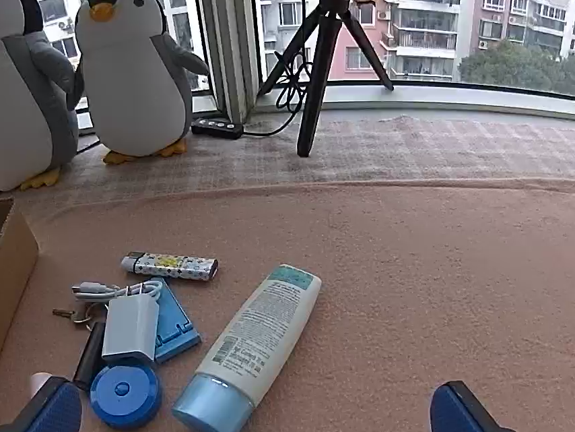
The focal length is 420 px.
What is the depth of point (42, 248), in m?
0.39
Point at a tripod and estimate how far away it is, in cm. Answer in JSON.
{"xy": [332, 13], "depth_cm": 39.2}
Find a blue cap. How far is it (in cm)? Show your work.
Location: (212, 409)
Edges: (183, 390), (242, 427)
Size in the image = sqrt((242 - 183)^2 + (427 - 390)^2) = 70 px
Real size ≈ 4.1 cm
Depth = focal length * real size / size in the image = 420 * 4.1 / 70 = 24.6 cm
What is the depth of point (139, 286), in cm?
32.0
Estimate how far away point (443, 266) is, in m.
0.32
